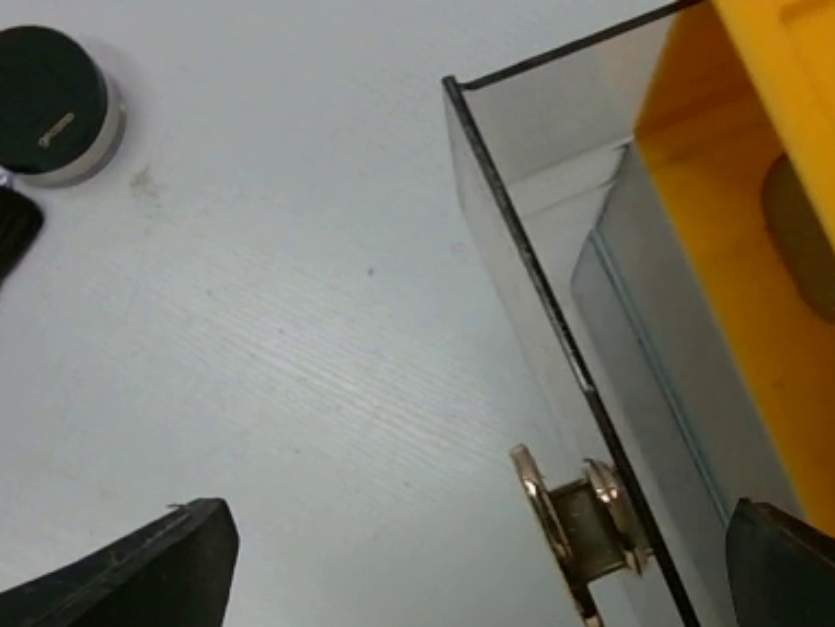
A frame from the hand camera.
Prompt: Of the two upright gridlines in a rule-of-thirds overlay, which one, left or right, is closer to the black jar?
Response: left

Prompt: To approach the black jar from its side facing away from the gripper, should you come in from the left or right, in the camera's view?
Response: left

